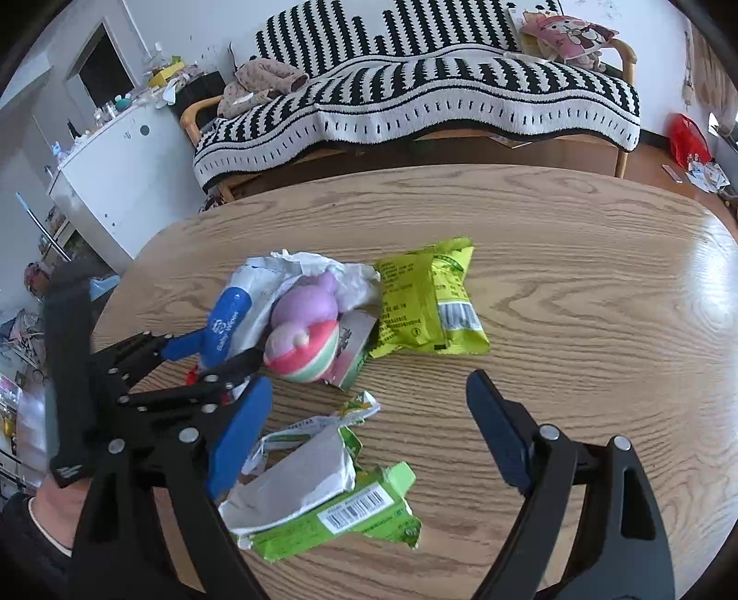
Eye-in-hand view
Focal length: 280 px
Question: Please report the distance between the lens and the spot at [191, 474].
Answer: 0.051m

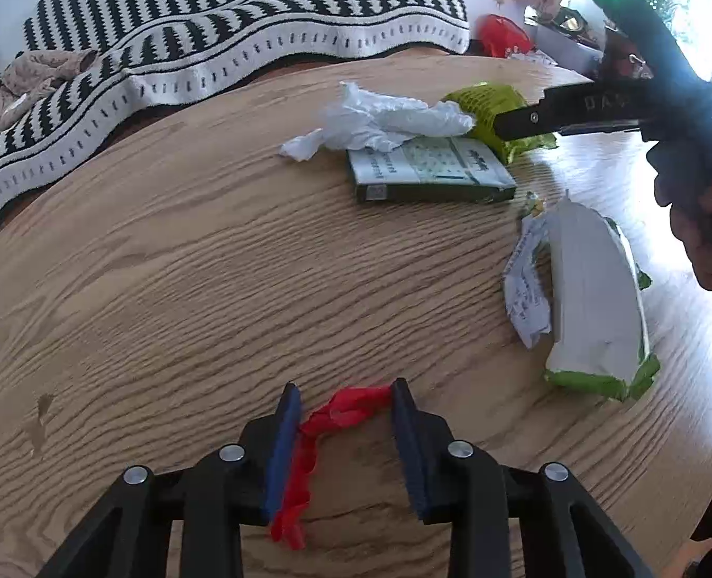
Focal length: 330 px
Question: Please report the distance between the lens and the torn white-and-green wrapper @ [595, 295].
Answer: 0.119m

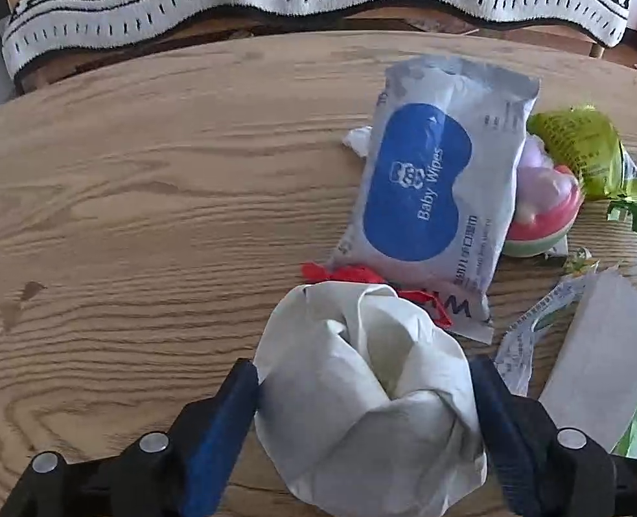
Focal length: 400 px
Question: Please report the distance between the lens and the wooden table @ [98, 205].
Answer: 0.235m

